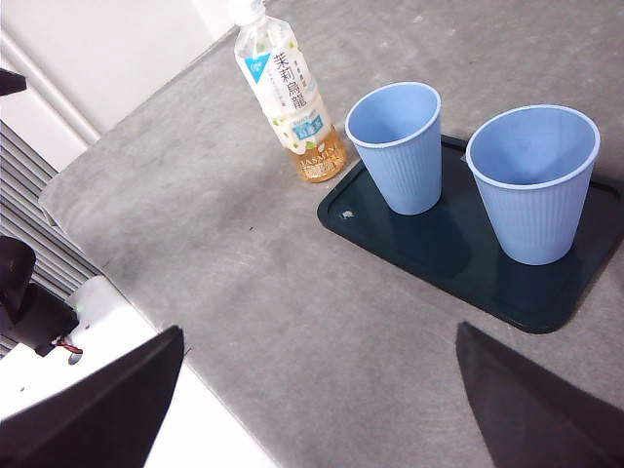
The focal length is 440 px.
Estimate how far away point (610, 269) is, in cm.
34.4
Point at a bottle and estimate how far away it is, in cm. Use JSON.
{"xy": [267, 53], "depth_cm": 38.9}
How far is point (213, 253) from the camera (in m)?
0.514
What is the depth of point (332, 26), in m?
0.755
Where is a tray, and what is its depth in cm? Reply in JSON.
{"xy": [447, 246], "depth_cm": 40.4}
